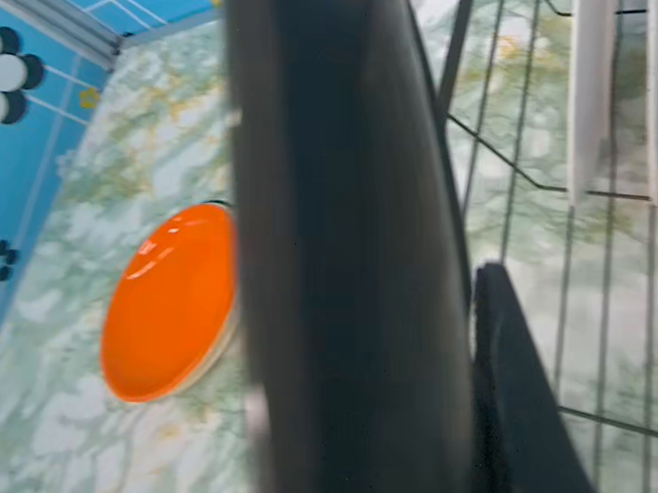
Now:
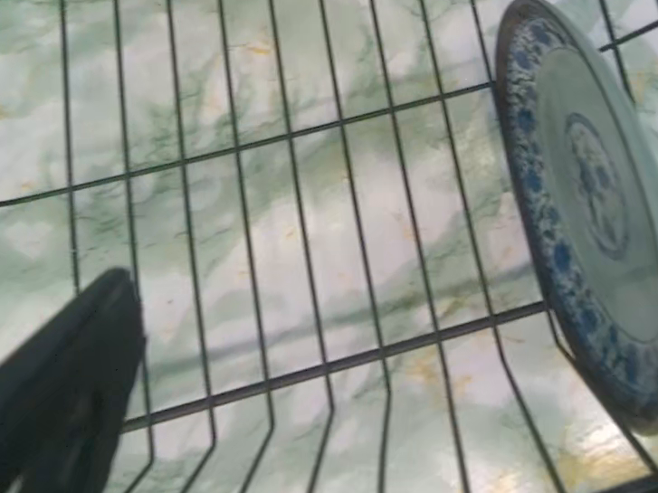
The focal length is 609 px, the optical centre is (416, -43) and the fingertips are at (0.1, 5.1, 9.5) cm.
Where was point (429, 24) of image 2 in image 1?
out of view
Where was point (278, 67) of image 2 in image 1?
out of view
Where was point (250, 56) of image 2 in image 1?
out of view
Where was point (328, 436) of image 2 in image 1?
out of view
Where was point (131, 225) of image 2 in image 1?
[596, 470]
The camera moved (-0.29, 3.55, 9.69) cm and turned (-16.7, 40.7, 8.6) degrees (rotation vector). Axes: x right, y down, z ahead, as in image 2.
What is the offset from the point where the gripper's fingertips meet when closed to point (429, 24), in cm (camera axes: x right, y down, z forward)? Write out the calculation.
Match in image 1: out of view, so can't triangulate
Depth by eye ≈ 34.3 cm
Right of the camera ≈ 0.7 cm
Down from the camera ≈ 3.5 cm
From the fingertips = (right, down, depth) - fingertips = (0.7, 3.5, 34.3) - (0.1, 5.1, 9.5) = (0.6, -1.6, 24.8) cm
If I closed now, would that point be between the fingertips? no
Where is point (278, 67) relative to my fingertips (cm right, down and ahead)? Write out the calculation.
Match in image 1: out of view, so can't triangulate
Depth by eye ≈ 33.3 cm
Right of the camera ≈ -7.6 cm
Down from the camera ≈ 5.6 cm
From the fingertips = (right, down, depth) - fingertips = (-7.6, 5.6, 33.3) - (0.1, 5.1, 9.5) = (-7.7, 0.5, 23.8) cm
If I closed now, would that point be between the fingertips? no
